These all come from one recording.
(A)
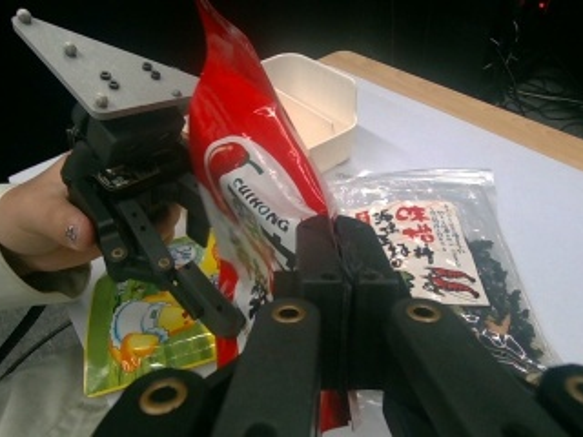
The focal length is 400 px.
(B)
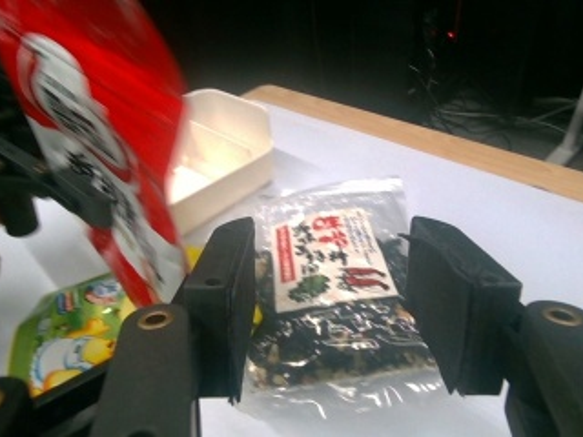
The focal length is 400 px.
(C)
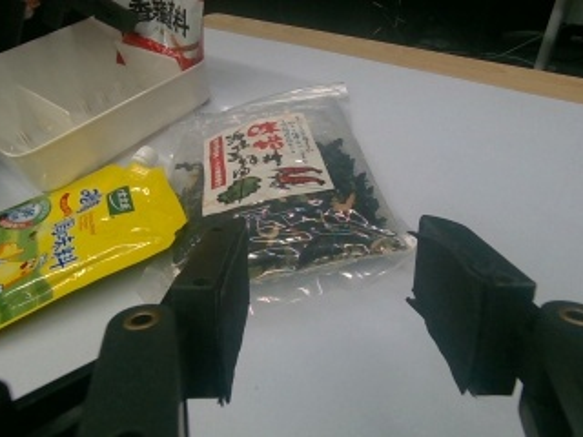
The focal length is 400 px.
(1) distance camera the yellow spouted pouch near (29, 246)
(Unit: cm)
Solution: 30.7 cm
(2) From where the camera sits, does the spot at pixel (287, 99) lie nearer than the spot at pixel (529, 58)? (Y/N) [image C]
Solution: Y
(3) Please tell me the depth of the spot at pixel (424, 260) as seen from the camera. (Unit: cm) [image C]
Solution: 9.4 cm
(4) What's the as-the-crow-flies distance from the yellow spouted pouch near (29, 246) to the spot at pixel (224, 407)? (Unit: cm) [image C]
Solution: 20.3 cm
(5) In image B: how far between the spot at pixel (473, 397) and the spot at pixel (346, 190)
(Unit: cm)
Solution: 24.6 cm
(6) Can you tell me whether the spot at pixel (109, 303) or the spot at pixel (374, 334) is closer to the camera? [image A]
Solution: the spot at pixel (374, 334)
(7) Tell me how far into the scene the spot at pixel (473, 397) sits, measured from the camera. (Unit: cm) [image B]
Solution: 27.8 cm
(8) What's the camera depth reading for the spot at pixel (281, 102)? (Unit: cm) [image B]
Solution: 73.2 cm
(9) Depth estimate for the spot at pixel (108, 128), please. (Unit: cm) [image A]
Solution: 19.7 cm
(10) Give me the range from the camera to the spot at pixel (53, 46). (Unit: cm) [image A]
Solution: 18.3 cm
